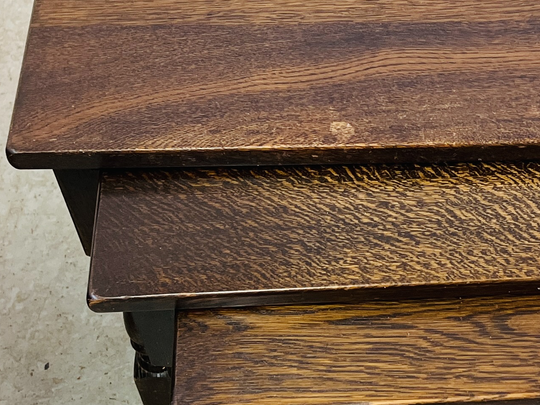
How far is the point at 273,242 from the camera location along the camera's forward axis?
106 centimetres

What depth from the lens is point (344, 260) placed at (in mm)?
1035

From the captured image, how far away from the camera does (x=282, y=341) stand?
1.05m

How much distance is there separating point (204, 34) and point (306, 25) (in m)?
0.10

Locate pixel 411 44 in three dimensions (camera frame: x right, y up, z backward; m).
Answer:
(0.14, 0.16, -1.11)

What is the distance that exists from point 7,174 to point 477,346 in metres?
1.04

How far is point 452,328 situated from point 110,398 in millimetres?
707

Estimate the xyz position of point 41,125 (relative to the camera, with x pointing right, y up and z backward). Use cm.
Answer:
(-21, 7, -110)

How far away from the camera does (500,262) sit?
3.33 feet

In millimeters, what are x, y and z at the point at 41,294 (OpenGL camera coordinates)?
(-336, -139, -1718)

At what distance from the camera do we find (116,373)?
1.63 meters

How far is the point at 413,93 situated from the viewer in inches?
42.2

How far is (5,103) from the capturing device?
1.95 m

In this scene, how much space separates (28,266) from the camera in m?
1.74

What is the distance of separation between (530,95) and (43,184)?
99 cm

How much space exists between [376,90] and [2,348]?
2.72 feet

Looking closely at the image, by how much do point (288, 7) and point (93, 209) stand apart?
0.29 meters

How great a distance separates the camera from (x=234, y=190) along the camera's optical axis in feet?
3.60
